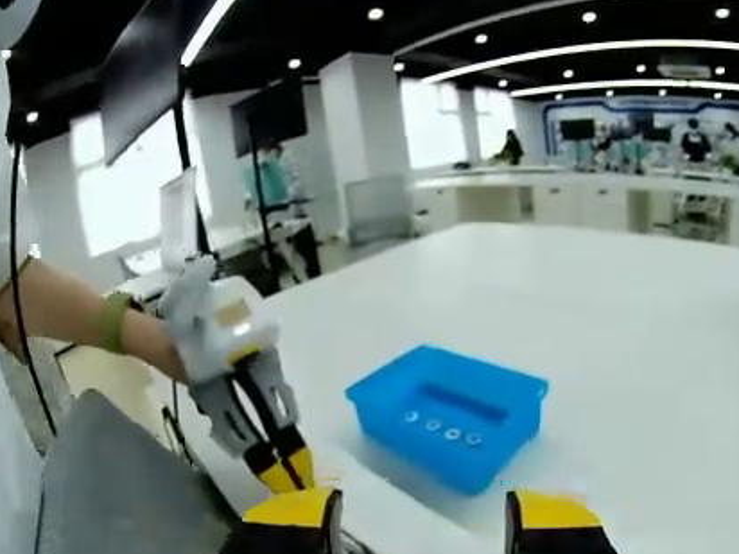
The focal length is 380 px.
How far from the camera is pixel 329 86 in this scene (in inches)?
166.35

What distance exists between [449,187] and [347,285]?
8.737ft

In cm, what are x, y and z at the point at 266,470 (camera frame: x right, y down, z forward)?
(-8.6, 14.9, 26.3)

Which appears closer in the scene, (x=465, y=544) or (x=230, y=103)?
(x=465, y=544)

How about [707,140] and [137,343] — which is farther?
[707,140]

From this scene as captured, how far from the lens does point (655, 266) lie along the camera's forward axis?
659mm

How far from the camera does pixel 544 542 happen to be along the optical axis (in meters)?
0.063

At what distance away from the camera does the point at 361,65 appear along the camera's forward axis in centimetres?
386.8

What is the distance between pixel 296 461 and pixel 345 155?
172.06 inches

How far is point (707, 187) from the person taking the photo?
189.0cm

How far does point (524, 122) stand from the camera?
19.086 ft

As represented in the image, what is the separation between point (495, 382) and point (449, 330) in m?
0.218

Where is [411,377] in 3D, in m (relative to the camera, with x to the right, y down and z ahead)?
(0.047, 0.115, 0.422)

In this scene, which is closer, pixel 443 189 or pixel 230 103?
pixel 443 189

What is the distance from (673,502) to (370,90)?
14.666ft

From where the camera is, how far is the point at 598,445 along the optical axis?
277 mm

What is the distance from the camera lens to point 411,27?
142.44 inches
